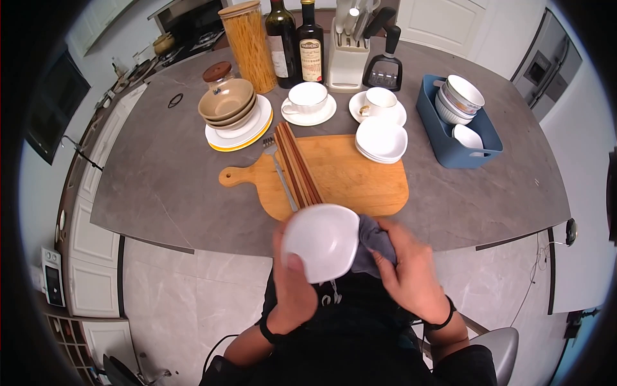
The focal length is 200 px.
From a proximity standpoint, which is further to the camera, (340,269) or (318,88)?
(318,88)

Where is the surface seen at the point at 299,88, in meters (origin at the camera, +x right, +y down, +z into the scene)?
(-0.053, -0.250, 0.415)

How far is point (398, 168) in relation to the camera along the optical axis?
38.4cm

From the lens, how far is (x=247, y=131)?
1.395ft

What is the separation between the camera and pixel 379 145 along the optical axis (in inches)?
13.92

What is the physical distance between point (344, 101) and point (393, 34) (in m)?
0.230

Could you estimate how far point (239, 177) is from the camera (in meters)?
0.386

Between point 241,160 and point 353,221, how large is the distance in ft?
0.989

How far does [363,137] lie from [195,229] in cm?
39.2

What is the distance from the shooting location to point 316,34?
0.347m

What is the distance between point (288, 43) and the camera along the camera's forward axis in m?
0.379

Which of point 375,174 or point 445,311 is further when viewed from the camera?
point 375,174

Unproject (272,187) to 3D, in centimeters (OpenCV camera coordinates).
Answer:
(-9.5, -1.7, 37.3)

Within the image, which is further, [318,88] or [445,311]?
[318,88]

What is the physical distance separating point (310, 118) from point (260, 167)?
6.40 inches

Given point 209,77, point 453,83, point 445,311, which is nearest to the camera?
point 445,311

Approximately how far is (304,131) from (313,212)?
0.904 ft

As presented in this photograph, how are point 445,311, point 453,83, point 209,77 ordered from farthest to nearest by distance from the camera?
point 209,77, point 453,83, point 445,311

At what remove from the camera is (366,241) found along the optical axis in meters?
0.229

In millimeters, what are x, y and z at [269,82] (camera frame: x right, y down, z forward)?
(-148, -324, 485)

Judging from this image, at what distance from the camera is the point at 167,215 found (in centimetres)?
37.1

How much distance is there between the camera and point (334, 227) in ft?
0.745

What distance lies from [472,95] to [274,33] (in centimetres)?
50.4
